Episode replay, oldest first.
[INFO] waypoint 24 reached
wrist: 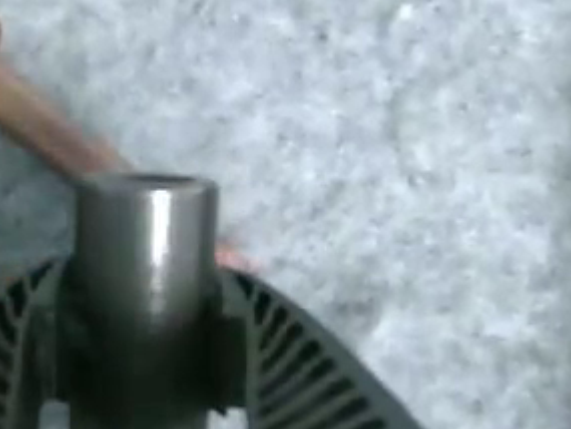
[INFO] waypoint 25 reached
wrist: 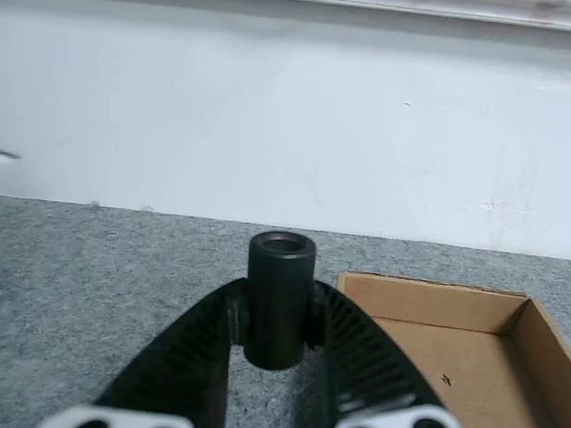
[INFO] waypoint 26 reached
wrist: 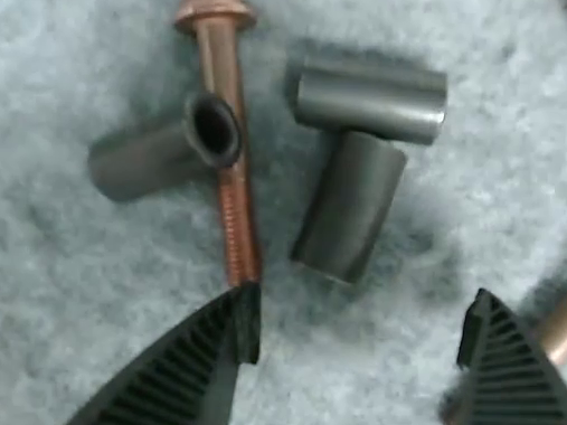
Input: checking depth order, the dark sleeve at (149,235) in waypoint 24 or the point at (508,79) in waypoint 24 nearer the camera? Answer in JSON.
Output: {"answer": "dark sleeve at (149,235) in waypoint 24"}
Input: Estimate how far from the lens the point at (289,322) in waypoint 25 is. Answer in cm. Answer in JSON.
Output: {"answer_cm": 12.4}
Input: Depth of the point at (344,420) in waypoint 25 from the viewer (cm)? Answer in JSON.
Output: {"answer_cm": 7.4}
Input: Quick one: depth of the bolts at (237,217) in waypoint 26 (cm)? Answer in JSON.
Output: {"answer_cm": 12.3}
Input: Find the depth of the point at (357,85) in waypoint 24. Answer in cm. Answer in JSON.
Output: {"answer_cm": 16.9}
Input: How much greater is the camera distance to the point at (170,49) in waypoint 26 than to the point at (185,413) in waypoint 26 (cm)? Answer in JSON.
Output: {"answer_cm": 4.4}
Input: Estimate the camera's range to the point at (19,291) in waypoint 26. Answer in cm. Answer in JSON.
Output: {"answer_cm": 13.3}
